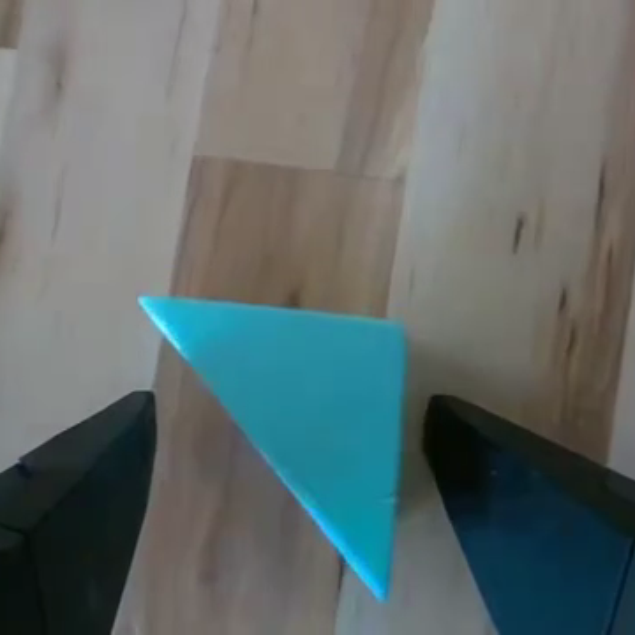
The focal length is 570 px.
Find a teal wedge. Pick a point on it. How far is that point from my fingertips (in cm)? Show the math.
Where the fingertips would meet: pixel (306, 422), depth ≈ 11.0 cm
Teal wedge: pixel (302, 424), depth ≈ 7.9 cm
Forward = object depth − fingertip depth = 7.9 − 11.0 = -3.1 cm
Right of the fingertips ≈ -0.3 cm
Down from the fingertips ≈ -0.5 cm
Distance = √(forward² + right² + down²) = √((-3.1)² + (-0.3)² + (-0.5)²) = 3.2 cm
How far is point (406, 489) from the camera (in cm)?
10.7
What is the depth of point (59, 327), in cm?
11.8
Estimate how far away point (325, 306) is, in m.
0.111
